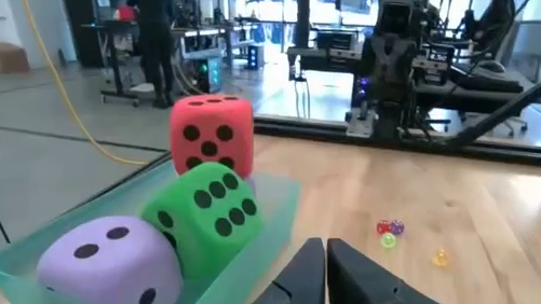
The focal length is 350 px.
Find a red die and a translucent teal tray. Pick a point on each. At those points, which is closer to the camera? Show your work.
Red die: at (213, 121), depth ≈ 33.5 cm
Translucent teal tray: at (213, 299), depth ≈ 26.2 cm
Comparison: 26.2 < 33.5
Answer: translucent teal tray
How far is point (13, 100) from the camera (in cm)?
395.7
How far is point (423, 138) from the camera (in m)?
0.736
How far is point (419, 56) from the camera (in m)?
0.508
